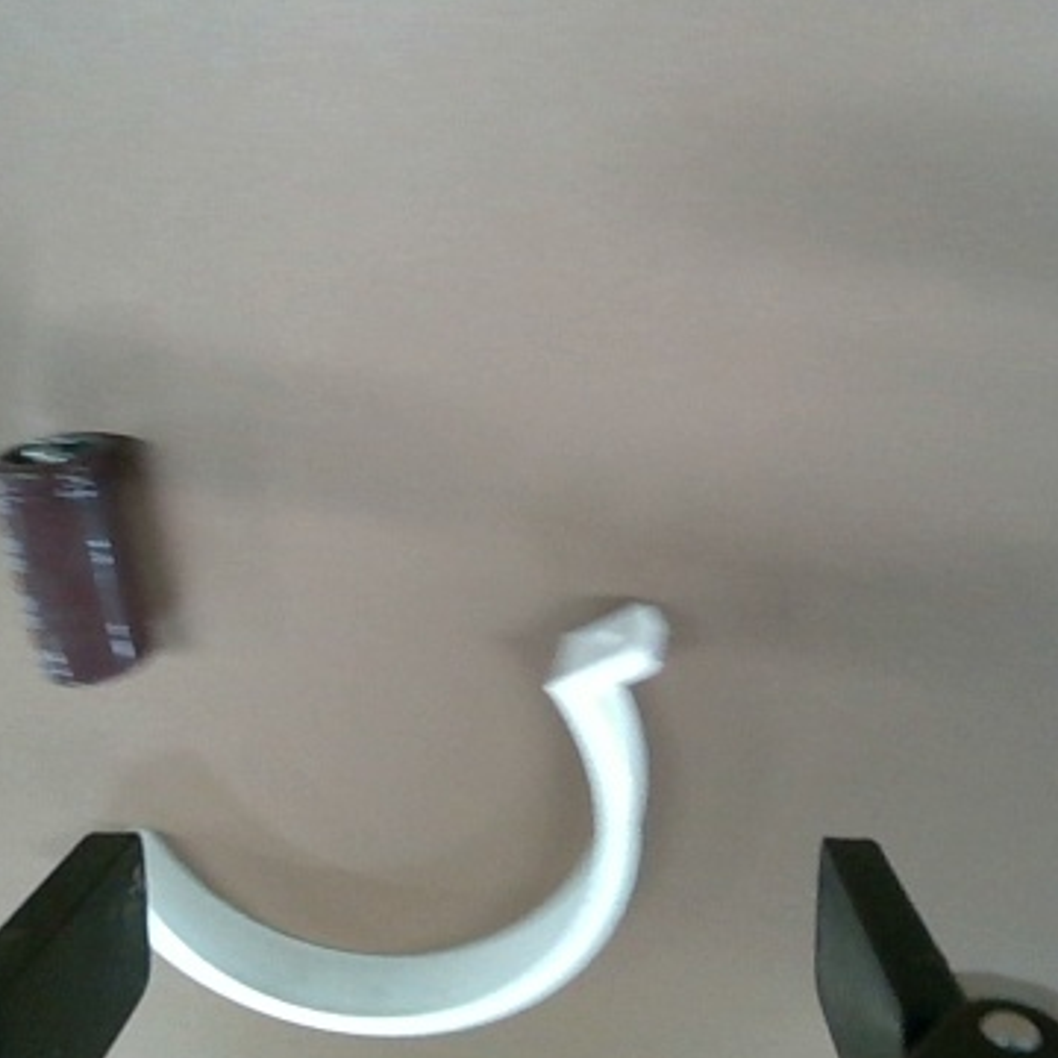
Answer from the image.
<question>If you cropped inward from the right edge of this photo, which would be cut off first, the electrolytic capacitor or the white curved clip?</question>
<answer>The white curved clip.</answer>
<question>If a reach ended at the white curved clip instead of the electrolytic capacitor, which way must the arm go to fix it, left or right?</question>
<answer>Left.</answer>
